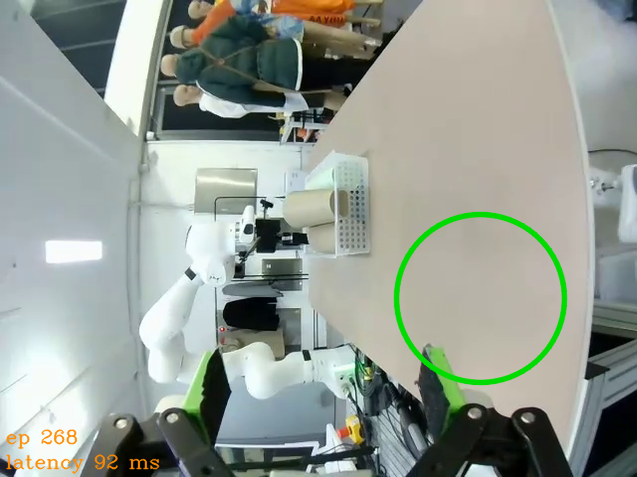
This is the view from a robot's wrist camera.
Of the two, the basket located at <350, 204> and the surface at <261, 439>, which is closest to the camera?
basket located at <350, 204>
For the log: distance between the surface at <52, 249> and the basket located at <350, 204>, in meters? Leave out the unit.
2.34
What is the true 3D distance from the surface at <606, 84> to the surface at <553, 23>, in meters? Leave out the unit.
1.03
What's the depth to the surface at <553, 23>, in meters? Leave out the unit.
0.23
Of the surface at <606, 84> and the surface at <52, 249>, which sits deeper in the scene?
surface at <52, 249>
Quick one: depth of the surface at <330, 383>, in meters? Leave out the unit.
1.17
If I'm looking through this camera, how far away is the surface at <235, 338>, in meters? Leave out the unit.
4.14
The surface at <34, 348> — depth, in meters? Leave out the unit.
1.72
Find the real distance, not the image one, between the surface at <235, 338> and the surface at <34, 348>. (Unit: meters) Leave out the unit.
2.58
